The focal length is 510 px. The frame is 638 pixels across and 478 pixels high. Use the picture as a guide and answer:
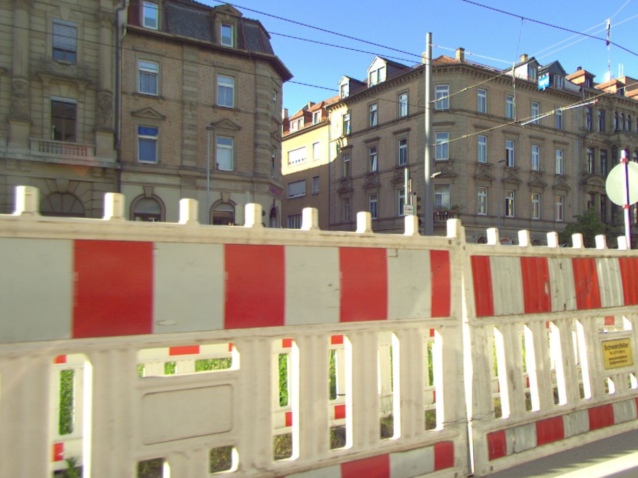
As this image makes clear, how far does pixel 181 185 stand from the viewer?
91.2 feet

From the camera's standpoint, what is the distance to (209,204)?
28.5 m

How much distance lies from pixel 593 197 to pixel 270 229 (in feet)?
99.3

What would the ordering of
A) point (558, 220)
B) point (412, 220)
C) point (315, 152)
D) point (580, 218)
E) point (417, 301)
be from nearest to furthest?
point (417, 301)
point (412, 220)
point (580, 218)
point (558, 220)
point (315, 152)

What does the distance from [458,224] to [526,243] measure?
7279 millimetres

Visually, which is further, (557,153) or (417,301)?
(557,153)

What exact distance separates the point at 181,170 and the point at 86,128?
484 cm

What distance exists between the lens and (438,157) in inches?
1462

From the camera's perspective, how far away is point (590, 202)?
38141 millimetres

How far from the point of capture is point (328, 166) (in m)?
47.0

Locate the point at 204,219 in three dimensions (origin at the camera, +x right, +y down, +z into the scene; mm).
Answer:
(-6266, -1047, 28348)

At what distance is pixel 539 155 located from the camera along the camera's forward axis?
4104cm

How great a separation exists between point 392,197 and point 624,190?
3334 centimetres

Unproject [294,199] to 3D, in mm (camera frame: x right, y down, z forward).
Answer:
(-2364, -3816, 51337)

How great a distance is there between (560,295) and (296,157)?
165 ft

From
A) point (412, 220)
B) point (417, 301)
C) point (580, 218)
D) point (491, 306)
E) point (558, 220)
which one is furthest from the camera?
point (558, 220)

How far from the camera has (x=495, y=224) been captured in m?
38.5

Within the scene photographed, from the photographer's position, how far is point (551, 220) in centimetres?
4150

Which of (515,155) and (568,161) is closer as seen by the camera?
(515,155)

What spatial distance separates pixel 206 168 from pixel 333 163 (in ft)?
65.3

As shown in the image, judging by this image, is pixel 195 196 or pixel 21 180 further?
pixel 195 196

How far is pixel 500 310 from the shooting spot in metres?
2.12

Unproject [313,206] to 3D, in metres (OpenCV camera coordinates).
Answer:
(-0.47, -2.98, 48.78)
